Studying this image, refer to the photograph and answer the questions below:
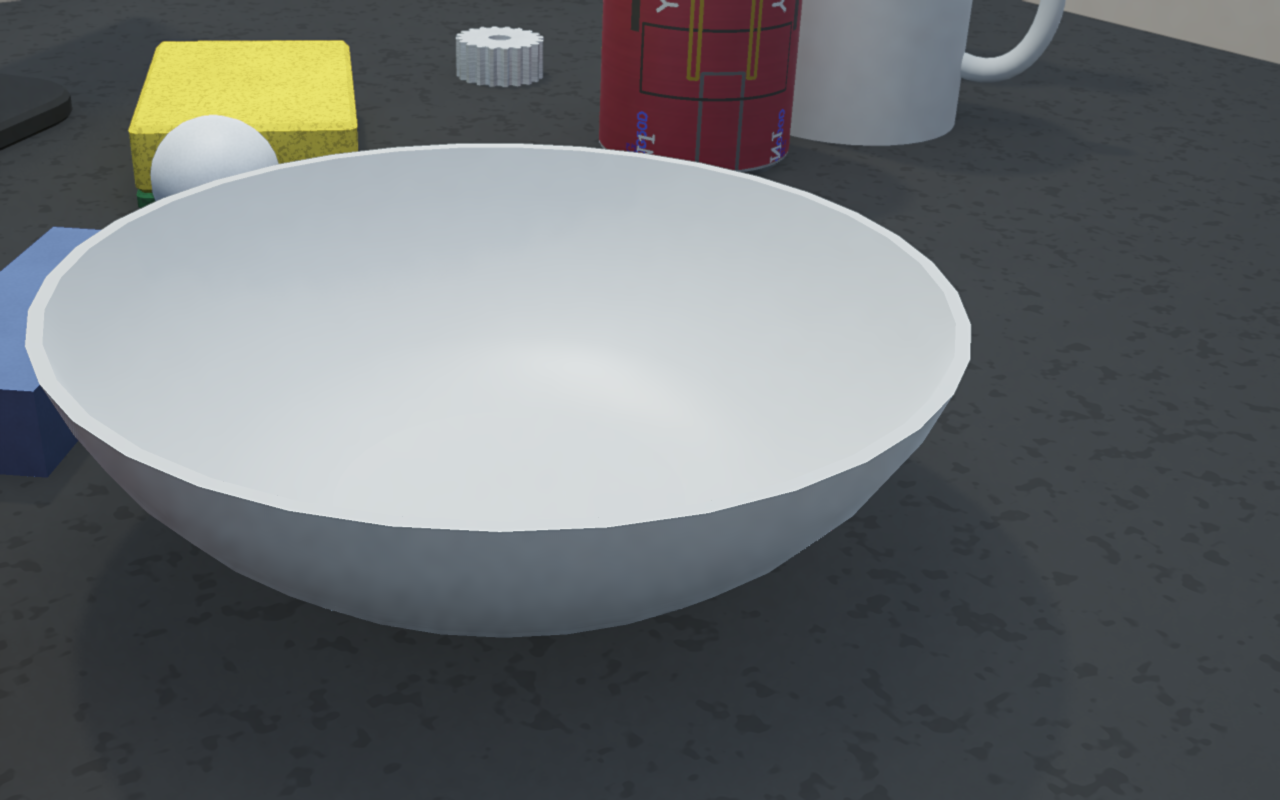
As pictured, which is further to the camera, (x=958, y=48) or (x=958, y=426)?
(x=958, y=48)

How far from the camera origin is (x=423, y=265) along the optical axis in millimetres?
388

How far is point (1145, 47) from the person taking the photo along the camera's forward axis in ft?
2.499

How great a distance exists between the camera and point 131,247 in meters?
0.333

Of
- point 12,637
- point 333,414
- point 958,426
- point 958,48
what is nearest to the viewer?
point 12,637

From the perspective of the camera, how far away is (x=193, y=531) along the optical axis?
0.252 metres

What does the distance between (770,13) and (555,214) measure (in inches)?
6.61

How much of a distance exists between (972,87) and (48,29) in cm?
43.7

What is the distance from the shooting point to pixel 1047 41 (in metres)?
0.595

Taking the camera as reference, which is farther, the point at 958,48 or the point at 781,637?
the point at 958,48

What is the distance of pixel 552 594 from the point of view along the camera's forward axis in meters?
0.242

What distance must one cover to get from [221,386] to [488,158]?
98 millimetres

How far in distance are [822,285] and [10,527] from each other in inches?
7.68

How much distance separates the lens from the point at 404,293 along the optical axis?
1.260 ft

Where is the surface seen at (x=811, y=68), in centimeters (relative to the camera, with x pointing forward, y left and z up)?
(58.4, -6.8, 13.2)

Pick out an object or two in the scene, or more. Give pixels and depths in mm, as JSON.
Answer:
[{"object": "bowl", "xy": [498, 377], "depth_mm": 380}]

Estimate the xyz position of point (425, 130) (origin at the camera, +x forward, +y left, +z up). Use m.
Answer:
(0.585, 0.086, 0.107)

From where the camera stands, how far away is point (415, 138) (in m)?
0.575
